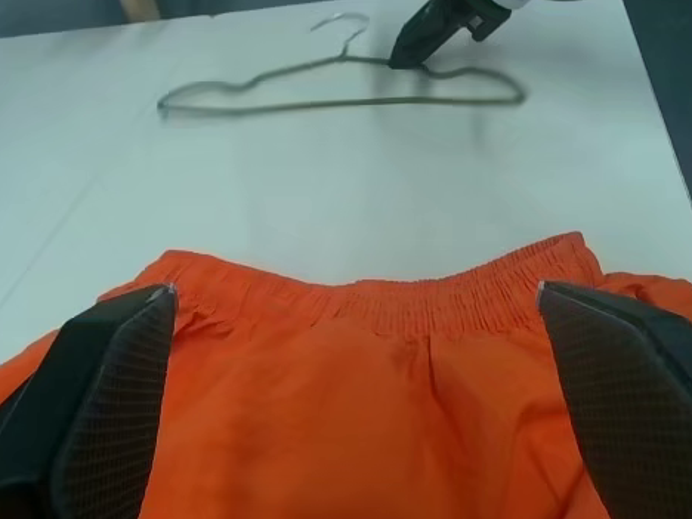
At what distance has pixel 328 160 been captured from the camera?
0.39 metres

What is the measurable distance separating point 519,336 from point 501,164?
148 mm

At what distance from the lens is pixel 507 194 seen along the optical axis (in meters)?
0.33

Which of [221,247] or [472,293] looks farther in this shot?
[221,247]

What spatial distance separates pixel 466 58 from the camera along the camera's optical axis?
0.45 m

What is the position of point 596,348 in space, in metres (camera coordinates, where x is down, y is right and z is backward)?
(0.013, 0.037, -0.088)

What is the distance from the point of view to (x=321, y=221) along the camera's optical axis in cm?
34.4

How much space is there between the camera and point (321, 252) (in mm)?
325

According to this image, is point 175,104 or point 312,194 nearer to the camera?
point 312,194

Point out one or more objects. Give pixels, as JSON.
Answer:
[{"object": "wire hanger", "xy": [340, 89]}]

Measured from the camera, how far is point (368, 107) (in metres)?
0.43

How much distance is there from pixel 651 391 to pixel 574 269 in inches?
6.93

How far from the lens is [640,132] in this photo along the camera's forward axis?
0.35m

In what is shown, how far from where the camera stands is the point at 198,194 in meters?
0.39

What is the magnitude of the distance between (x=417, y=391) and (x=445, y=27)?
27.6 cm

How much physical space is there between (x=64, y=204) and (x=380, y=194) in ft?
0.75

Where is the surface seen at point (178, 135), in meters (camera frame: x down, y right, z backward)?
(-0.097, -0.130, -0.447)
